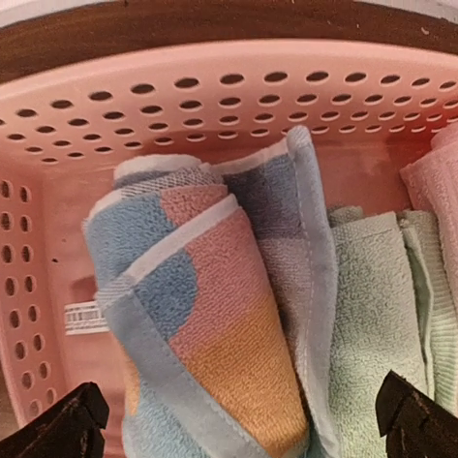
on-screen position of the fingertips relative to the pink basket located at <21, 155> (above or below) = below
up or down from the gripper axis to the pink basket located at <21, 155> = up
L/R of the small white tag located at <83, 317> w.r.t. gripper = left
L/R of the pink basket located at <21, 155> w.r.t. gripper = left
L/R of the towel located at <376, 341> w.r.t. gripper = right
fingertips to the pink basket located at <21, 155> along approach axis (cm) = 6.7
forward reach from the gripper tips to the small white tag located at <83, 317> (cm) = 6.1
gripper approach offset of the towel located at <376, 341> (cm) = 2.1
